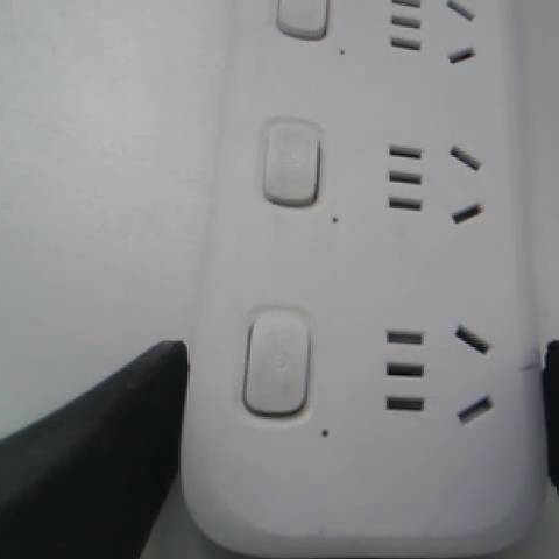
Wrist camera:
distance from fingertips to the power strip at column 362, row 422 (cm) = 1.3
